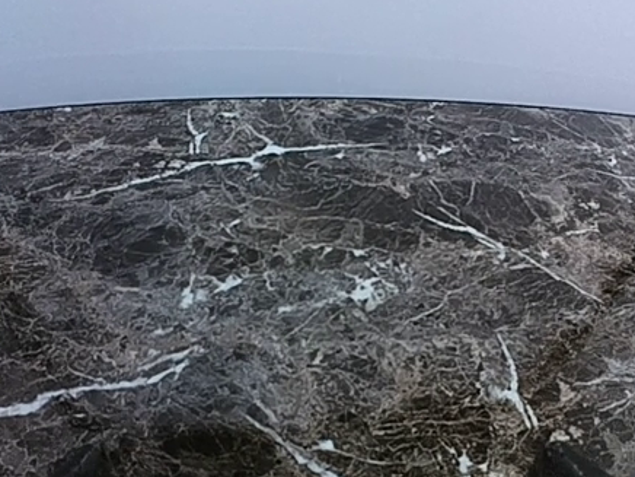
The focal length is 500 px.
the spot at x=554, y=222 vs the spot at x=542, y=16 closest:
The spot at x=554, y=222
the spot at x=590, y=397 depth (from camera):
290 mm
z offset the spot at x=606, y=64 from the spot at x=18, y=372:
298 mm
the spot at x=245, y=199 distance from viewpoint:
382 mm
